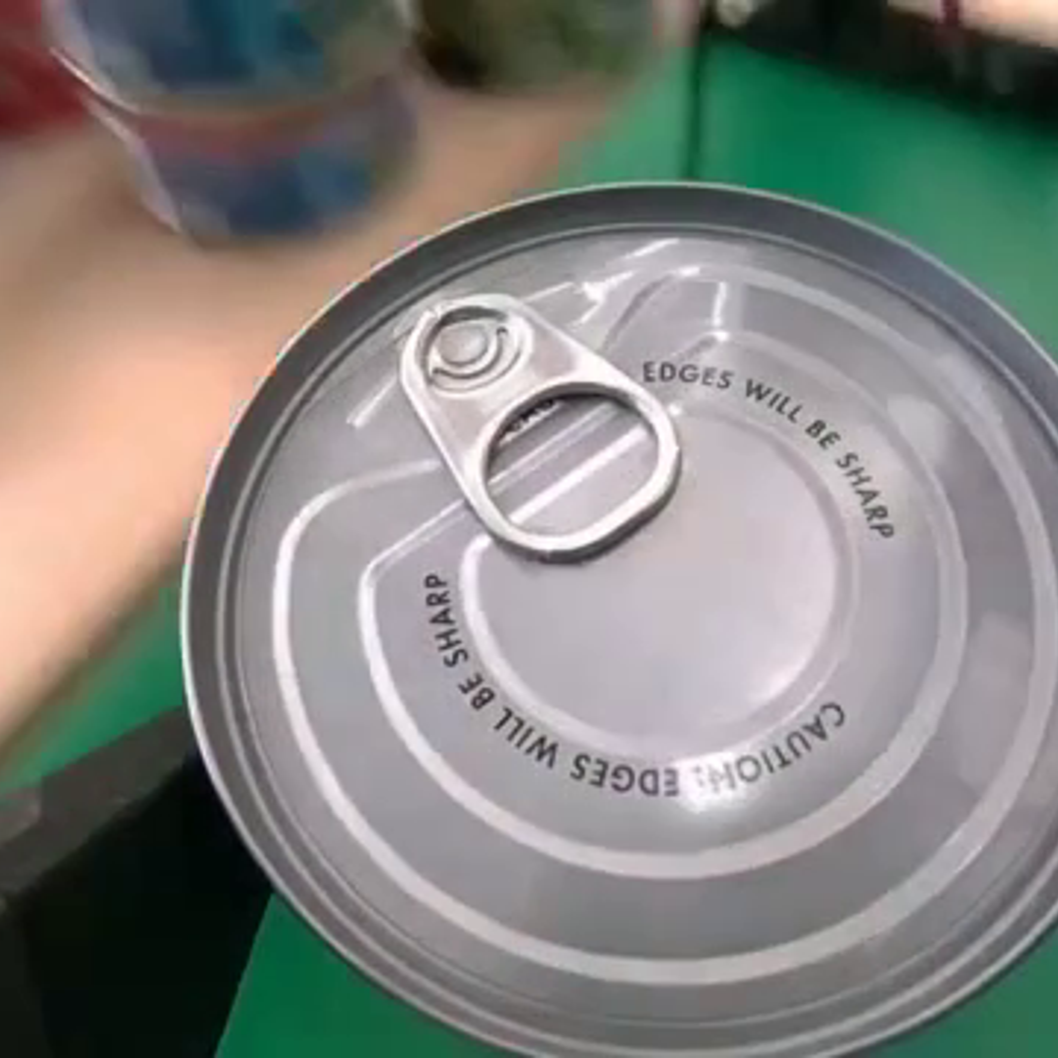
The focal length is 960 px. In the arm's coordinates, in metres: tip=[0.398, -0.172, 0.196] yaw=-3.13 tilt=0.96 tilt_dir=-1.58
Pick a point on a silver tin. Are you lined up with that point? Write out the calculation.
Silver tin: at (674, 621)
Going straight down, the gripper lands at: (654, 703)
Gap right in the image ≈ -0.002 m
Gap up in the image ≈ -0.008 m (measured in the arm's xy plane; from this camera angle, the point appears above the landing spot)
Image right, in the arm's axes = (cos(yaw), sin(yaw)) = (cos(-3.13), sin(-3.13)) = (-1.000, -0.012)
Image up, in the arm's axes = (-sin(yaw), cos(yaw)) = (0.012, -1.000)
Move = gap right × image right + gap up × image up = -0.002 × (-1.000, -0.012) + (-0.008) × (0.012, -1.000) = (0.002, 0.008) m
New position = tip + move = (0.398, -0.172) + (0.002, 0.008) = (0.400, -0.164) m
Distance to move = √(0.002² + 0.008²) = 0.008 m
Lined up (within 0.02 m)? 0.008 < 0.02, so yes
